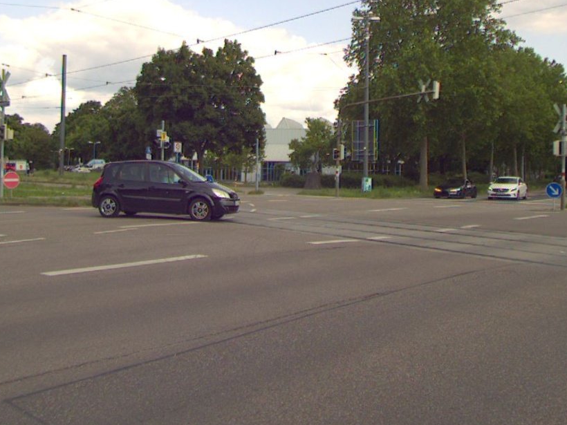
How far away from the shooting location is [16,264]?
898cm

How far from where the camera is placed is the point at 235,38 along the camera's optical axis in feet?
210

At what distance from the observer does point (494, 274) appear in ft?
30.7

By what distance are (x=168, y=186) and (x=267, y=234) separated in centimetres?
563

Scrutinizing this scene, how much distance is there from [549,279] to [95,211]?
42.6ft

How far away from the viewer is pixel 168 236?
12.7m

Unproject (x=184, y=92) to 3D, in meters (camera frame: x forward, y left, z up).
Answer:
(56.40, 8.36, 9.77)

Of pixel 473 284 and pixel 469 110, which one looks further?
pixel 469 110

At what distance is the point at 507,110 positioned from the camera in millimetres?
63095

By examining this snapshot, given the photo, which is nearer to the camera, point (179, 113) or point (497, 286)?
point (497, 286)

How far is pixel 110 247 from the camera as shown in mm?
10885

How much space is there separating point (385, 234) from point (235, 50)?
50.0 m

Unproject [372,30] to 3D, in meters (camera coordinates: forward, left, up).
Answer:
(51.26, -6.61, 13.16)

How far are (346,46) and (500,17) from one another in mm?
12057

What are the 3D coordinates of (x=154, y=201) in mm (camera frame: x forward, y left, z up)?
(18505, 3551, 282)

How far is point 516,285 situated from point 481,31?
47566 millimetres

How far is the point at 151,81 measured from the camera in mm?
58648

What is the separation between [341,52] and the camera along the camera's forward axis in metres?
57.3

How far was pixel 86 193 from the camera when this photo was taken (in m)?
18.9

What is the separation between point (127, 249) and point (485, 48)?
47524 millimetres

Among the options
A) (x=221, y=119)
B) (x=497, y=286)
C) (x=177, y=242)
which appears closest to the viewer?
(x=497, y=286)

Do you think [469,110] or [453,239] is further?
[469,110]

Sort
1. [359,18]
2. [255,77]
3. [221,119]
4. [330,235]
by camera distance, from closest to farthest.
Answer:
[330,235] < [359,18] < [221,119] < [255,77]
